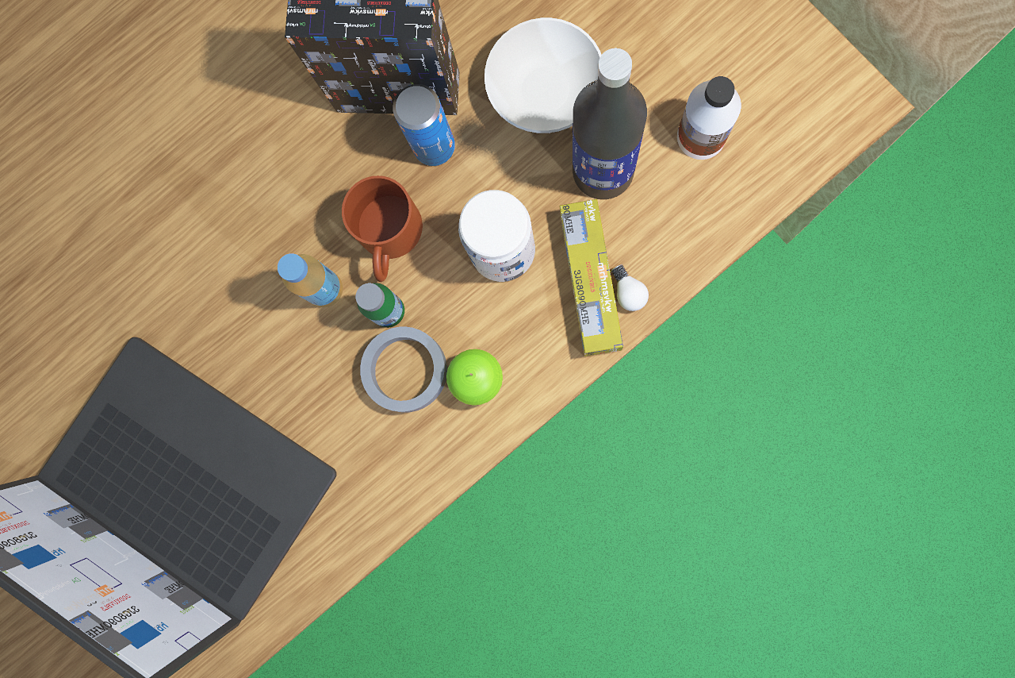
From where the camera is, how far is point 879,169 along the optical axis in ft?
6.160

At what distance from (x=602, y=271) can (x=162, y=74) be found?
0.630 m

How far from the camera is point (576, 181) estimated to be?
1079 mm

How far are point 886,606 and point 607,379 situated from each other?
0.717m

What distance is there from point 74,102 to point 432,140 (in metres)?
0.502

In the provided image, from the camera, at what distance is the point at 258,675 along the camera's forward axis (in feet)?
6.037

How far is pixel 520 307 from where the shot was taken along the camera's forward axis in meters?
1.074

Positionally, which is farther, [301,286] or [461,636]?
[461,636]

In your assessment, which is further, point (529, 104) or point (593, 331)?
point (529, 104)

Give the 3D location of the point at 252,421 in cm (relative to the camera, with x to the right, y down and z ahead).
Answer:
(-30.9, 9.9, 106.9)

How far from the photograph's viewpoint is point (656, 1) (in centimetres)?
111.1

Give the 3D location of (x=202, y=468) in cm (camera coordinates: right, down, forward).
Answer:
(-36.8, 15.6, 106.5)

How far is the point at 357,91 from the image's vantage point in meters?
1.051

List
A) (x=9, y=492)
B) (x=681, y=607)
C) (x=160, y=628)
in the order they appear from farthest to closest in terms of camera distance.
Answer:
(x=681, y=607) → (x=9, y=492) → (x=160, y=628)

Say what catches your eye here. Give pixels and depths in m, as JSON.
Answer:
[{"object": "box", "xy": [591, 278], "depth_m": 1.033}]

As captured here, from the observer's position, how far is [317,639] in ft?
6.038

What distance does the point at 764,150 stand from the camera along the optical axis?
1.077 meters

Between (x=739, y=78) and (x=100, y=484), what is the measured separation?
3.039 ft
